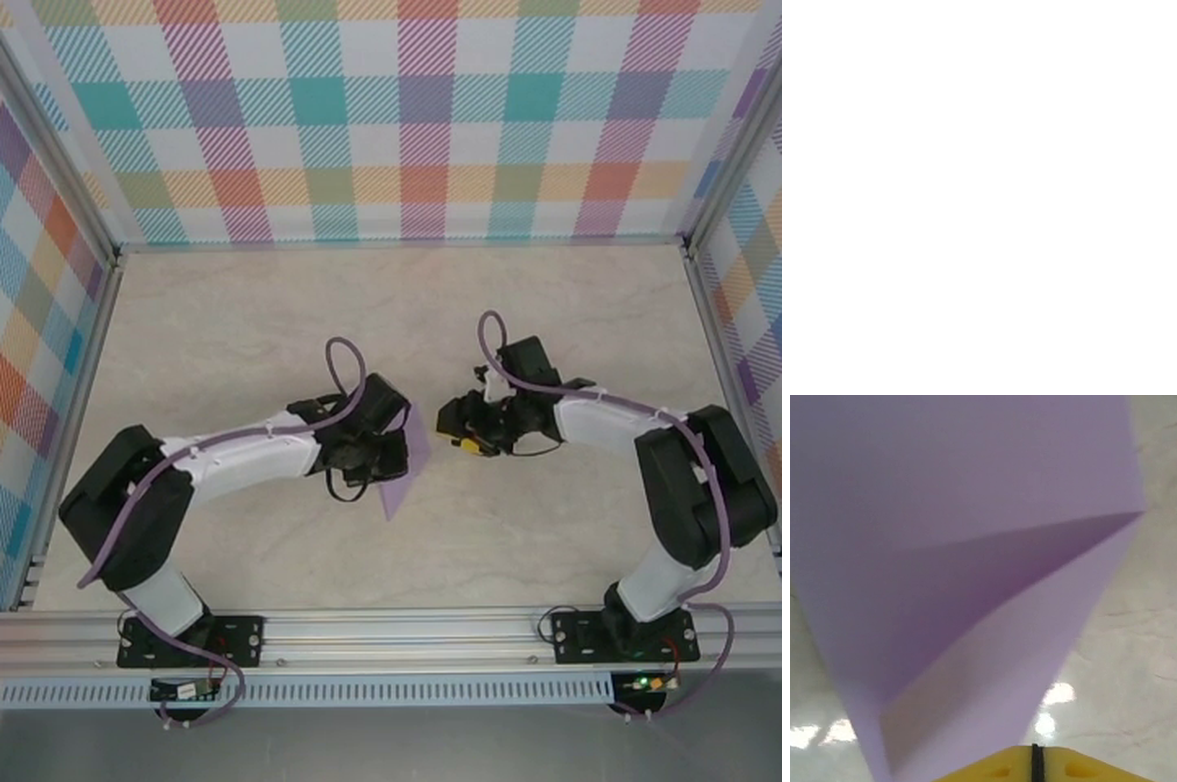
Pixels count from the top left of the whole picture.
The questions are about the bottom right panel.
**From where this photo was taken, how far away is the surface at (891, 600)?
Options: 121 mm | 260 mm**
121 mm

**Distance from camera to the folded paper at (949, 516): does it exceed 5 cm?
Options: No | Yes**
Yes

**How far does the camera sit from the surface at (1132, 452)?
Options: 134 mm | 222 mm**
134 mm

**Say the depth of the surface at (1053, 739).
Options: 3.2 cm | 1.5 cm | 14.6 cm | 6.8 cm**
14.6 cm

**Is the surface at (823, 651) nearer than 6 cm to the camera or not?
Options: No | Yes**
No

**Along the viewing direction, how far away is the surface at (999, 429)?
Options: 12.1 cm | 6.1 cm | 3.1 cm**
12.1 cm

